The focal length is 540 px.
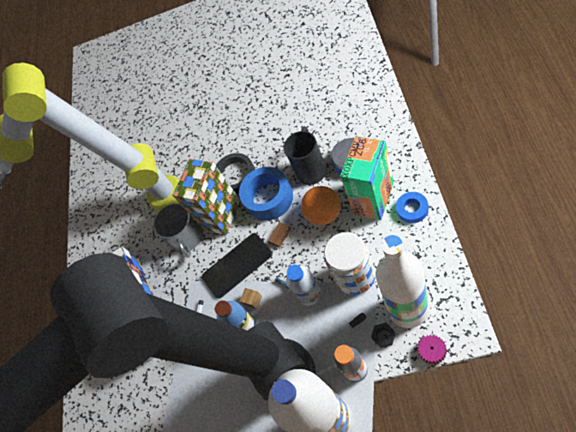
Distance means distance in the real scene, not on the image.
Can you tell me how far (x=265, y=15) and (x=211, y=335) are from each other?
3.508 ft

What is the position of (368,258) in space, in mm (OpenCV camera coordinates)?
(144, 77, 988)

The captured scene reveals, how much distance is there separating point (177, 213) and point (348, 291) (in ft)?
1.438

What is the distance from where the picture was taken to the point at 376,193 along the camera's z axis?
105.1cm

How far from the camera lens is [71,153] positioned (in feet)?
4.814

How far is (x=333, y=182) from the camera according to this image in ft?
3.961

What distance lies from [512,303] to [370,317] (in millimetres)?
814

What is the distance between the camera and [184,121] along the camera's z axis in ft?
4.624

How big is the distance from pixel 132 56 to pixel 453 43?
1274 millimetres

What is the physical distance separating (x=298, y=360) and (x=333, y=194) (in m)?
0.361

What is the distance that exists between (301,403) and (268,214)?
0.517 m

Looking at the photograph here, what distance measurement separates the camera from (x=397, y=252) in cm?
77.3

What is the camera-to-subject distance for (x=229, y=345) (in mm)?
751

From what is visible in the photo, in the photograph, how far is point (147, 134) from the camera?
1425 millimetres

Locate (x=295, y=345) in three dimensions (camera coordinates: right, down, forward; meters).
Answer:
(0.014, 0.243, 1.027)

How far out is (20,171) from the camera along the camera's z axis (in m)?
2.506

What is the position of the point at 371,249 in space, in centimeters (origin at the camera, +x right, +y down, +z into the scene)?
(16.9, 6.9, 111.1)

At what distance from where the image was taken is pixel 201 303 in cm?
114.7
